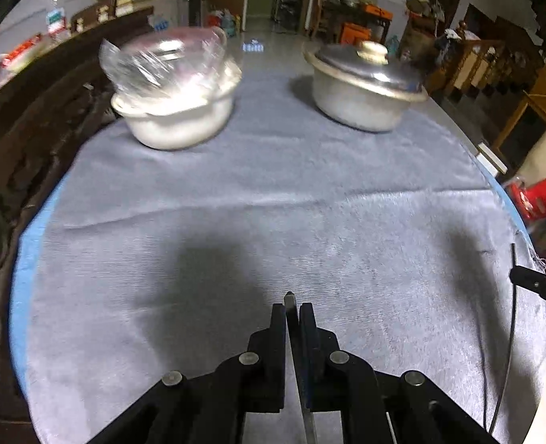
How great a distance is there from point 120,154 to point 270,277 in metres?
0.284

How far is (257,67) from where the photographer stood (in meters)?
2.025

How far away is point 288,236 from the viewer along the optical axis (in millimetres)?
244

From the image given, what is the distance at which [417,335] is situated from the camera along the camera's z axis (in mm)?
190

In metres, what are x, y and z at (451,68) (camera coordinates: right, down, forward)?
(2.042, -1.916, 1.903)

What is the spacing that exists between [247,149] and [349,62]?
211 mm

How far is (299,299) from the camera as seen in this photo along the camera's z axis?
20.7 cm

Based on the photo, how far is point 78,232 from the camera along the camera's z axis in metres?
0.225

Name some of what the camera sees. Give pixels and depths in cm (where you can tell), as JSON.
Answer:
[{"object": "lidded pot", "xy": [363, 89], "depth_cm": 30.2}, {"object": "thin utensil", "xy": [307, 413]}]

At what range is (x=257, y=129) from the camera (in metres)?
0.348

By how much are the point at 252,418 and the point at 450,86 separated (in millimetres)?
3351

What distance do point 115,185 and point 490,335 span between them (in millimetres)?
512

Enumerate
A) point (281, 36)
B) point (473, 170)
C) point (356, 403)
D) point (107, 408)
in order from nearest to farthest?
point (356, 403) < point (107, 408) < point (473, 170) < point (281, 36)

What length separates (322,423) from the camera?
145mm

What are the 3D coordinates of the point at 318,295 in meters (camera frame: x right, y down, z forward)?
(0.041, 0.065, 0.211)

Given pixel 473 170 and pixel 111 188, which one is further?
pixel 473 170

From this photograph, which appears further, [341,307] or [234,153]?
[234,153]

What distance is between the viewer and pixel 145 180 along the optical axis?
276mm
